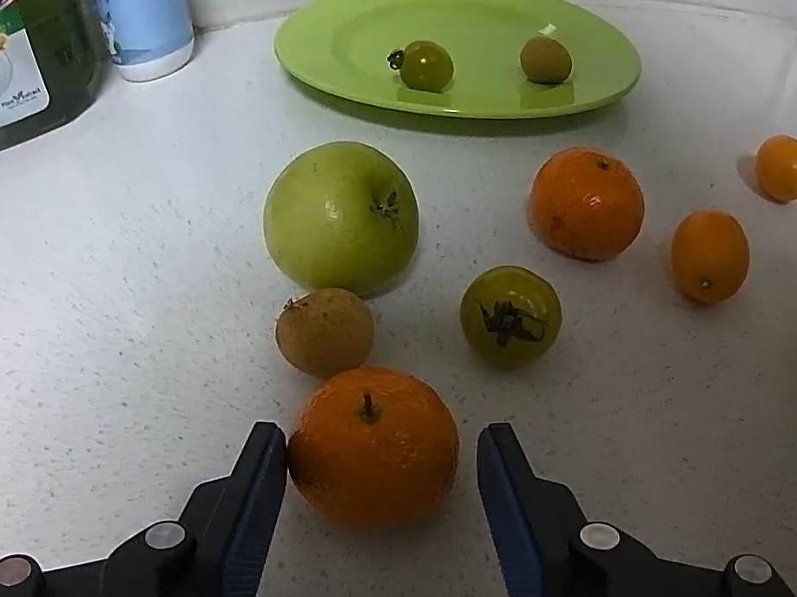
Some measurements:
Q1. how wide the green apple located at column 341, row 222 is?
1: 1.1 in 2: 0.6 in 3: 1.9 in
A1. 3

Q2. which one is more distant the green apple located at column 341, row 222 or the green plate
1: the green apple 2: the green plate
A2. 2

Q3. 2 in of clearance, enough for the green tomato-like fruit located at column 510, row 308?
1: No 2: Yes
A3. 2

